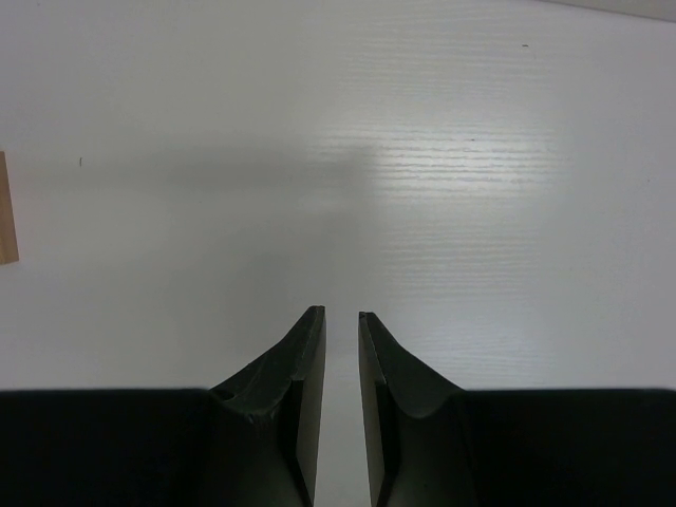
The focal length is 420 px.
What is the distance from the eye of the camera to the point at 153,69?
259mm

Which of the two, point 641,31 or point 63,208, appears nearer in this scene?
point 641,31

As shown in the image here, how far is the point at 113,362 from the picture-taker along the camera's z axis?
0.984ft

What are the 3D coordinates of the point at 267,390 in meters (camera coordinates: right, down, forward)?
(-0.014, 0.024, 0.077)

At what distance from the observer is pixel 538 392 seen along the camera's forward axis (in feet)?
0.11

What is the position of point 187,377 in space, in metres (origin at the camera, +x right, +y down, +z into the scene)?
(-0.115, 0.086, 0.301)

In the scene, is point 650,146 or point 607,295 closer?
point 650,146

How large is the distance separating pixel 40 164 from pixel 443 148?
265 mm

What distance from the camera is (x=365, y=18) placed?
251 mm

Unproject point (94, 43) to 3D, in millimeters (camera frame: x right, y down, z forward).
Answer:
(-157, -134, 257)

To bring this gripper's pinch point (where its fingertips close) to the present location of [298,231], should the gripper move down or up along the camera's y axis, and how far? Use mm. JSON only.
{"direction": "up", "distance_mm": 39}

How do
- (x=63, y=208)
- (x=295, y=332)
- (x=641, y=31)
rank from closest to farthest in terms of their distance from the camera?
(x=295, y=332) → (x=641, y=31) → (x=63, y=208)

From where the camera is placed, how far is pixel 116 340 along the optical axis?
0.30 meters

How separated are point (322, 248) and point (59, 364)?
0.21 metres

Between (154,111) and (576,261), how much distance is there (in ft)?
0.96

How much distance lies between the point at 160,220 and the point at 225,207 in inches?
1.81

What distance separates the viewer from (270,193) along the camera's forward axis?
0.27m

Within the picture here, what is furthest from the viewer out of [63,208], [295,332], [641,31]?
[63,208]

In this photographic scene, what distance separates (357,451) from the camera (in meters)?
0.31

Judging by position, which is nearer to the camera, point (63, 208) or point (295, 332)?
point (295, 332)

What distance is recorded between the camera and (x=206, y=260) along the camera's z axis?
28.3cm

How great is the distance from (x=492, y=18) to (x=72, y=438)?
29.1cm

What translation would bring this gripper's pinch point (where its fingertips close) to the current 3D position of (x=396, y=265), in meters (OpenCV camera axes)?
(0.037, -0.017, 0.132)

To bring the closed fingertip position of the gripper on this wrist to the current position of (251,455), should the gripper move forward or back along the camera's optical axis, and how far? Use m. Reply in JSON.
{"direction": "back", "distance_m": 0.099}

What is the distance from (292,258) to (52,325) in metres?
0.18

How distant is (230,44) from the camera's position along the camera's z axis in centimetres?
25.5

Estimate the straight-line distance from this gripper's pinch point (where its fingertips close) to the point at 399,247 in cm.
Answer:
13.8
